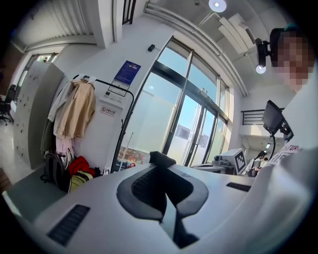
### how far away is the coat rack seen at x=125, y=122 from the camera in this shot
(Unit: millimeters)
945 millimeters.

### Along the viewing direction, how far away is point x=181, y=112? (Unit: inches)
75 inches.

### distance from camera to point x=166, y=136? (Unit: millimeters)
1805 millimeters.

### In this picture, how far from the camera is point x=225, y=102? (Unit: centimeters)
293 centimeters.

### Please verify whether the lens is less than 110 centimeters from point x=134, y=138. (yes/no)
No.

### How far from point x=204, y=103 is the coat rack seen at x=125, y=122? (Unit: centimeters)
245 centimeters.

